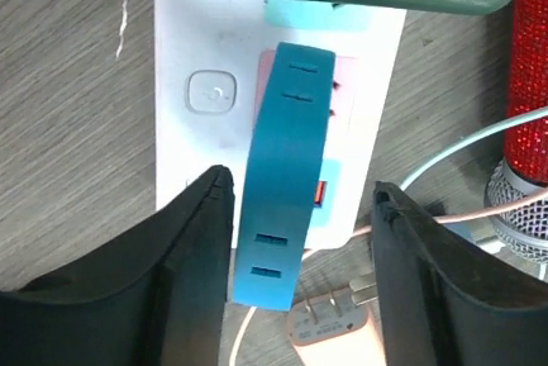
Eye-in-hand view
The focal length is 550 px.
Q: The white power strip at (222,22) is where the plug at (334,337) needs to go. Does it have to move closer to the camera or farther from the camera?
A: Closer.
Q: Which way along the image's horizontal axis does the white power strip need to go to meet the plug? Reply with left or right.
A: Right.
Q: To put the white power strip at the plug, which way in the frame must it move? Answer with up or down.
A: Down.
